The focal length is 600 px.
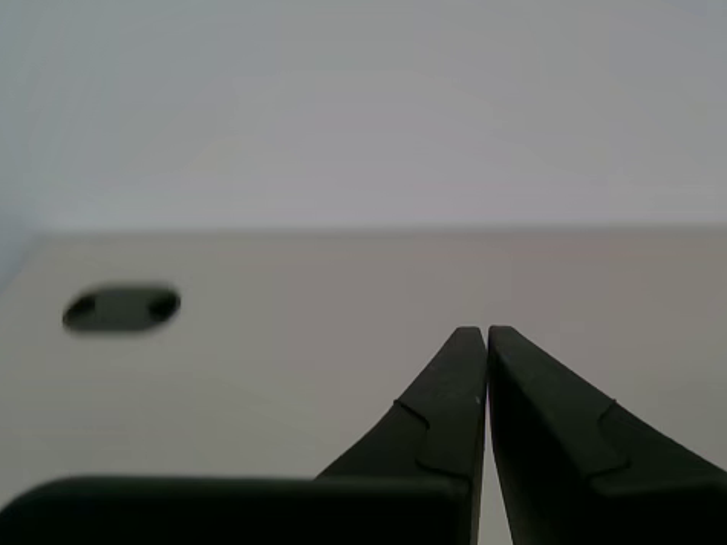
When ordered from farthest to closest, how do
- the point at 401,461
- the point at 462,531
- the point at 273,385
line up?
the point at 273,385, the point at 401,461, the point at 462,531

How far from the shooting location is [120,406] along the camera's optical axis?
44.7 cm

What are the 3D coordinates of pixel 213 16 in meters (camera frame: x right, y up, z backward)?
(-0.110, 0.189, -0.449)

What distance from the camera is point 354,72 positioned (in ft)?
1.540

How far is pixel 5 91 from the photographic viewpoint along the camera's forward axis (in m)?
0.497

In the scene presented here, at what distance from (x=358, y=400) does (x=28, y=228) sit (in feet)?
1.217

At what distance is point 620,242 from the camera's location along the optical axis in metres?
0.536

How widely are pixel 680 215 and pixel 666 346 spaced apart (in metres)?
0.163

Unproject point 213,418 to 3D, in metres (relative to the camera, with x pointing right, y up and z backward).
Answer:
(-0.103, -0.101, -0.432)

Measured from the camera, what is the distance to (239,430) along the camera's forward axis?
1.383ft

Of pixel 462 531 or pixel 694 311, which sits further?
pixel 694 311

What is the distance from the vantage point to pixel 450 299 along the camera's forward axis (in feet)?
1.634

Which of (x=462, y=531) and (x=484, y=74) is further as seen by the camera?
(x=484, y=74)

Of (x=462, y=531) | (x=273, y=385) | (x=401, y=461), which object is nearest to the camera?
(x=462, y=531)

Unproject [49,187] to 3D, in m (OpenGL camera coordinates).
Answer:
(-0.277, 0.076, -0.558)

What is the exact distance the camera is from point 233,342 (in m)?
0.484

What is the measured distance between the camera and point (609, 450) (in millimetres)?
60

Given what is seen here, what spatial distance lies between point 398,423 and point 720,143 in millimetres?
536

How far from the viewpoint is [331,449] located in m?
0.403

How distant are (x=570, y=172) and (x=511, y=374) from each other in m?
0.476

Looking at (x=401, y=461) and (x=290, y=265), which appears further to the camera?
(x=290, y=265)

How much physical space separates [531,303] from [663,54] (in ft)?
0.736

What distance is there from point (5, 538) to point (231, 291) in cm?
49.9
